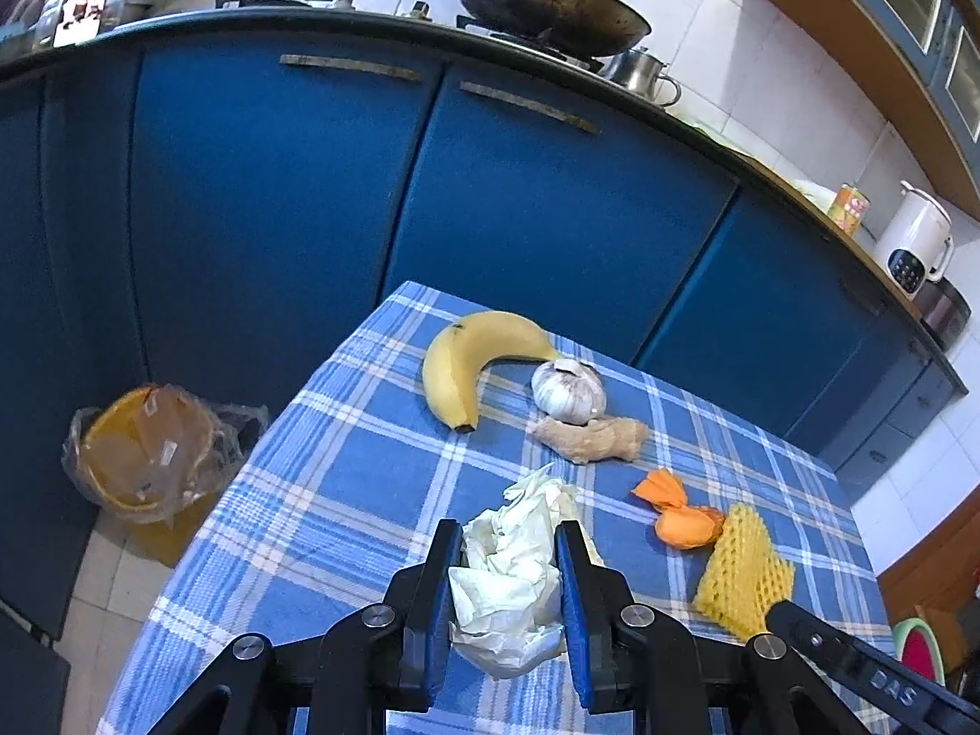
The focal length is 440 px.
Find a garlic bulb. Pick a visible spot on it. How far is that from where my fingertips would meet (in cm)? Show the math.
Where the fingertips would meet: pixel (511, 533), depth ≈ 13.1 cm
Garlic bulb: pixel (566, 388), depth ≈ 30.1 cm
Ahead = object depth - fingertip depth = 30.1 - 13.1 = 17.0 cm
Right of the fingertips ≈ 3.8 cm
Down from the fingertips ≈ -5.7 cm
Straight-line distance = √(ahead² + right² + down²) = √(17.0² + 3.8² + (-5.7)²) = 18.3 cm
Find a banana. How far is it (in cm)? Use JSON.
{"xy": [473, 341], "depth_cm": 29.8}
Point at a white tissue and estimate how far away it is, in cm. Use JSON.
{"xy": [508, 589], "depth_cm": 9.9}
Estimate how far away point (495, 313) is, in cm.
33.0
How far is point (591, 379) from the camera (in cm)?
31.2
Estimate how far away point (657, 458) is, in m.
0.33
